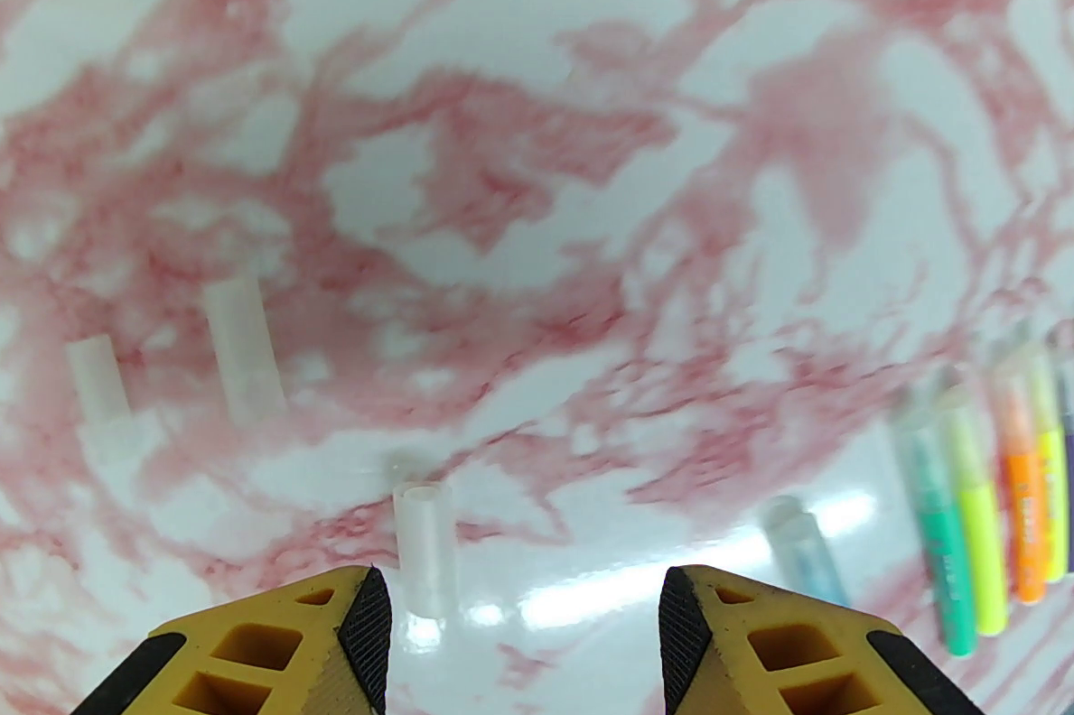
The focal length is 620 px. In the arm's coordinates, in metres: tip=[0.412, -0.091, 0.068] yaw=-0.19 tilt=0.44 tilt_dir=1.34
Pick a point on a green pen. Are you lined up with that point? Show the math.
Green pen: at (917, 441)
Spot straight below the gripper: (485, 463)
Error right in the picture ≈ 0.139 m
Error up in the picture ≈ -0.004 m
Picture right, in the arm's axes = (cos(yaw), sin(yaw)) = (cos(-0.19), sin(-0.19)) = (0.982, -0.189)
Picture up, in the arm's axes = (-sin(yaw), cos(yaw)) = (0.189, 0.982)
Move = error right × picture right + error up × picture up = 0.139 × (0.982, -0.189) + (-0.004) × (0.189, 0.982) = (0.136, -0.030) m
Goal = tip + move = (0.412, -0.091) + (0.136, -0.030) = (0.548, -0.121) m
Distance to move = √(0.136² + (-0.030)²) = 0.139 m
Lined up (within 0.02 m)? 0.139 ≥ 0.02, so no
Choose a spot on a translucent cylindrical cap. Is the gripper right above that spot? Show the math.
Translucent cylindrical cap: at (423, 505)
Spot straight below the gripper: (485, 463)
Error right in the picture ≈ -0.017 m
Error up in the picture ≈ -0.012 m
Picture right, in the arm's axes = (cos(yaw), sin(yaw)) = (cos(-0.19), sin(-0.19)) = (0.982, -0.189)
Picture up, in the arm's axes = (-sin(yaw), cos(yaw)) = (0.189, 0.982)
Move = error right × picture right + error up × picture up = -0.017 × (0.982, -0.189) + (-0.012) × (0.189, 0.982) = (-0.019, -0.009) m
Goal = tip + move = (0.412, -0.091) + (-0.019, -0.009) = (0.393, -0.100) m
Distance to move = √((-0.019)² + (-0.009)²) = 0.021 m
Lined up (within 0.02 m)? 0.021 ≥ 0.02, so no
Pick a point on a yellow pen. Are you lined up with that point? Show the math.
Yellow pen: at (957, 412)
Spot straight below the gripper: (485, 463)
Error right in the picture ≈ 0.158 m
Error up in the picture ≈ 0.004 m
Picture right, in the arm's axes = (cos(yaw), sin(yaw)) = (cos(-0.19), sin(-0.19)) = (0.982, -0.189)
Picture up, in the arm's axes = (-sin(yaw), cos(yaw)) = (0.189, 0.982)
Move = error right × picture right + error up × picture up = 0.158 × (0.982, -0.189) + 0.004 × (0.189, 0.982) = (0.156, -0.026) m
Goal = tip + move = (0.412, -0.091) + (0.156, -0.026) = (0.568, -0.117) m
Distance to move = √(0.156² + (-0.026)²) = 0.158 m
Lined up (within 0.02 m)? 0.158 ≥ 0.02, so no
